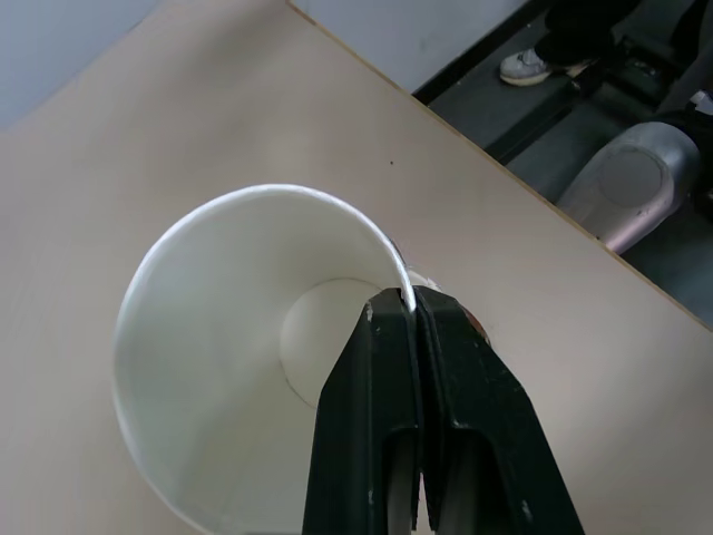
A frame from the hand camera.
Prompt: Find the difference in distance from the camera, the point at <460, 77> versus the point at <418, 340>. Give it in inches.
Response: 41.5

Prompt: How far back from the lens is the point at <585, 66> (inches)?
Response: 39.2

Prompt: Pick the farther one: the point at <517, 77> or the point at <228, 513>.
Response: point at <517, 77>

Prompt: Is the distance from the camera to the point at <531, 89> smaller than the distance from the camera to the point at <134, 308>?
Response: no

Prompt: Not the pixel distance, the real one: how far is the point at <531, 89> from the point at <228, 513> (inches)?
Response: 46.7

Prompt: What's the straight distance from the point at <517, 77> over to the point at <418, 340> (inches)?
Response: 45.7

